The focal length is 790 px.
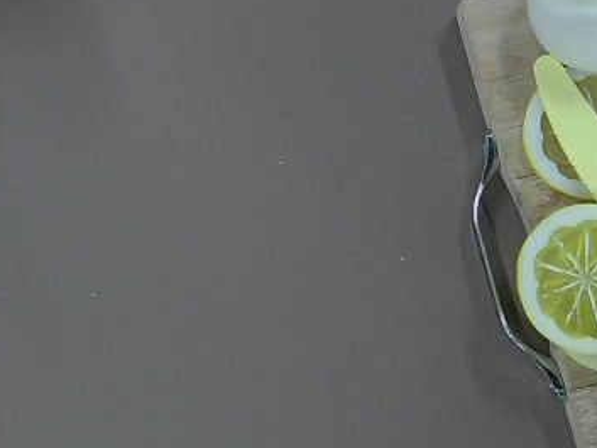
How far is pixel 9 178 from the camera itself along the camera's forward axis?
366mm

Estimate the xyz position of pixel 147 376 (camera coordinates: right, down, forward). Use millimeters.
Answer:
(-65, 66, 353)

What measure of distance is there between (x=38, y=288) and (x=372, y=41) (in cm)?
18.8

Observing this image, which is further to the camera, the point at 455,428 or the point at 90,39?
the point at 90,39

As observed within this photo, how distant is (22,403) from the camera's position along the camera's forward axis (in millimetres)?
357

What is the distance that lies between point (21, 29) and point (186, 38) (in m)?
0.079

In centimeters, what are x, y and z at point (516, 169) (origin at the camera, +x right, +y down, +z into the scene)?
(9.4, -2.3, 33.3)

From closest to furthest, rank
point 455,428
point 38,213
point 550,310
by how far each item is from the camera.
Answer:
point 550,310 < point 455,428 < point 38,213

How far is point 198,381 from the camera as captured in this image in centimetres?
35.2

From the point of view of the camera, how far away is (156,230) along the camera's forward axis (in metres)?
0.358

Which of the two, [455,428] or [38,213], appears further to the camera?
[38,213]

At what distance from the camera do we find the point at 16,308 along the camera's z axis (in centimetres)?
36.1

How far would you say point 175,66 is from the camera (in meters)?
0.364

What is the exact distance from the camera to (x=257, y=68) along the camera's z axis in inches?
14.18

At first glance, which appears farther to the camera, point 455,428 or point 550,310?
point 455,428

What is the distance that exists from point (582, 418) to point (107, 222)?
0.220m

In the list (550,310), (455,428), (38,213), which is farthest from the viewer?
(38,213)

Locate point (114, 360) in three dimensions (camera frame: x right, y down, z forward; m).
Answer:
(-0.080, 0.060, 0.355)

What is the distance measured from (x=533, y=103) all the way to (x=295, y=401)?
164 mm

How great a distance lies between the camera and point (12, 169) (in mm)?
366

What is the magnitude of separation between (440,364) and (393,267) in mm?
46

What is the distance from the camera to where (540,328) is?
31.2 centimetres

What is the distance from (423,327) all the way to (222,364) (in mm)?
89
